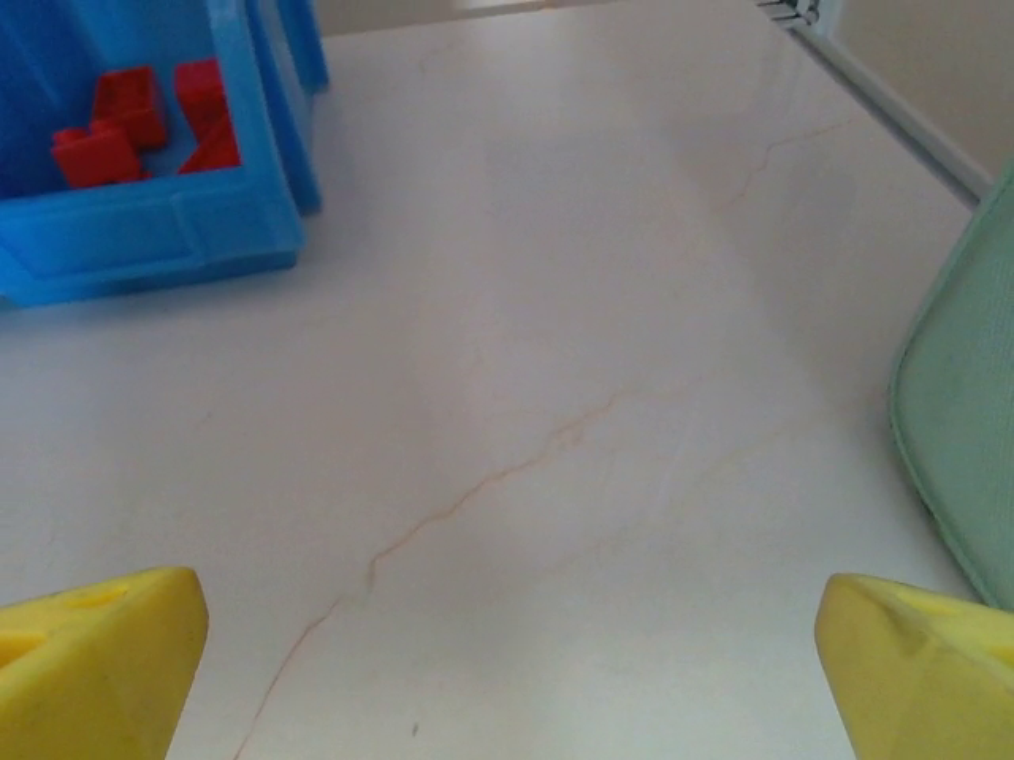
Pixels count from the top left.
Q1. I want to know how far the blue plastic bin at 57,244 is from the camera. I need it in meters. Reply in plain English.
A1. Around 0.239 m.

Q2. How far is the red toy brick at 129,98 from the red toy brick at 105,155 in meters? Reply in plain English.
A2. Straight line: 0.087 m.

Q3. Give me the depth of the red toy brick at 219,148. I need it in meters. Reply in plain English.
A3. Somewhere near 0.308 m.

